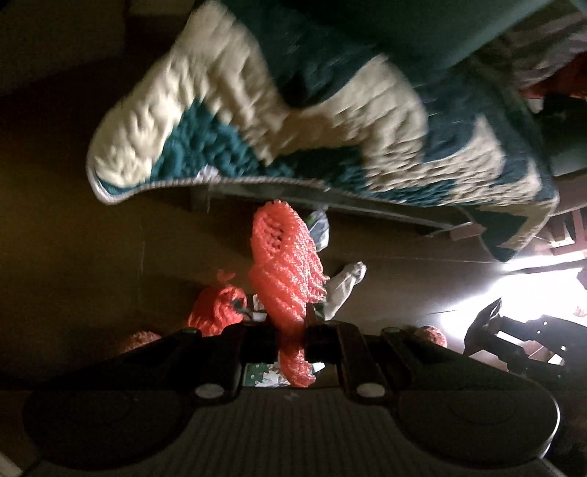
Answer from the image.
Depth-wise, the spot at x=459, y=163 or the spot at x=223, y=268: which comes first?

the spot at x=459, y=163

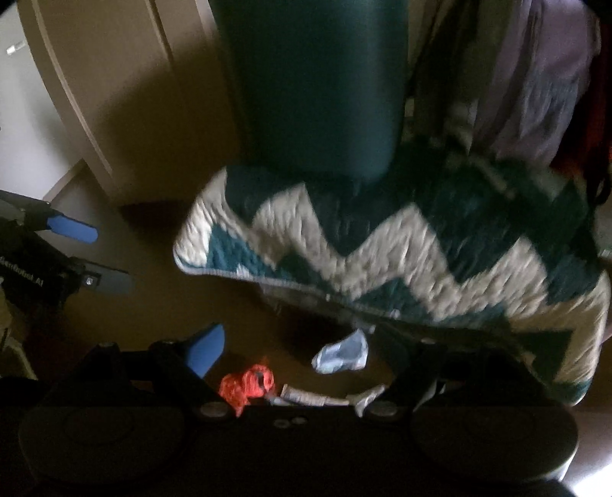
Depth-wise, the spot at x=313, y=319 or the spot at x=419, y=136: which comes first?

the spot at x=419, y=136

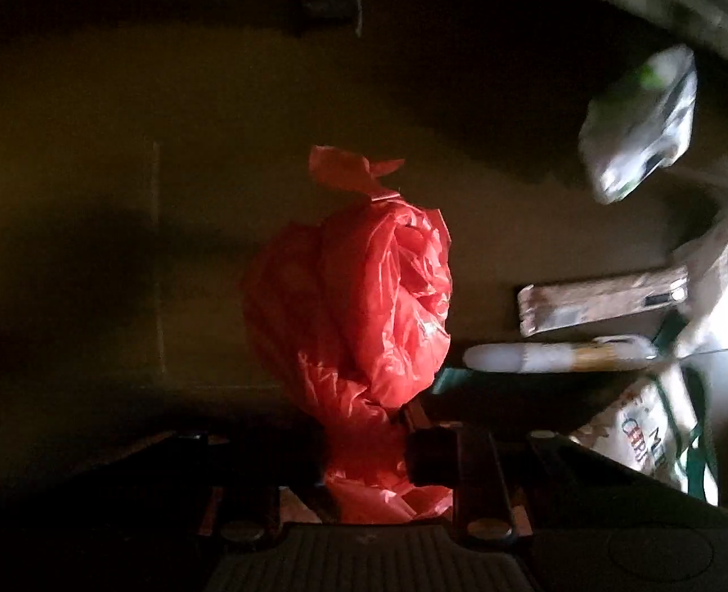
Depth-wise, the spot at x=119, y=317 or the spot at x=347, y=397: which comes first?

the spot at x=347, y=397

